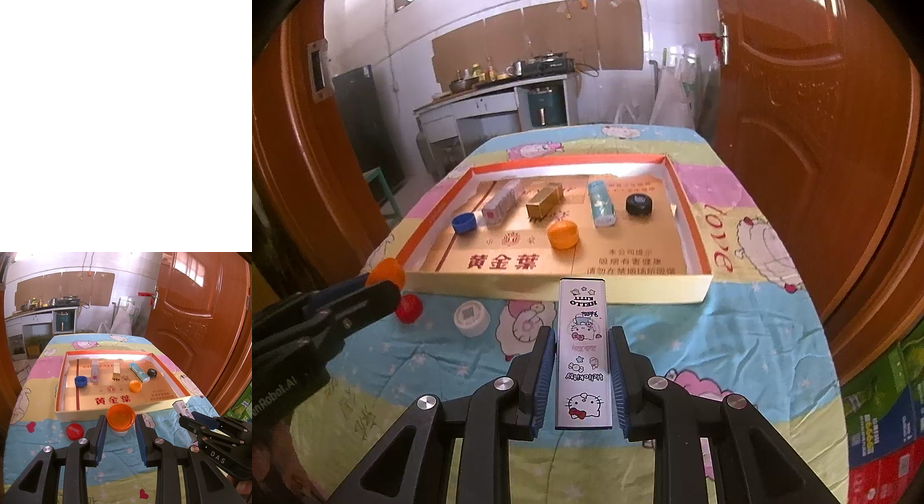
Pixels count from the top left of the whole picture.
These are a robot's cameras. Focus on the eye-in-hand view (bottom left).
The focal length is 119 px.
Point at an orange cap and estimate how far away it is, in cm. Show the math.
Location: (121, 417)
Opposite edges: (108, 409), (130, 427)
Size in pixels = √((130 - 108)² + (427 - 409)²) = 28 px
True size ≈ 2.9 cm
Distance from the camera = focal length × true size / size in pixels = 119 × 2.9 / 28 = 12.3 cm
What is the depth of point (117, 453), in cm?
17.1
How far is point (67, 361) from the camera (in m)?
0.334
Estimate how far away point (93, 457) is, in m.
0.063
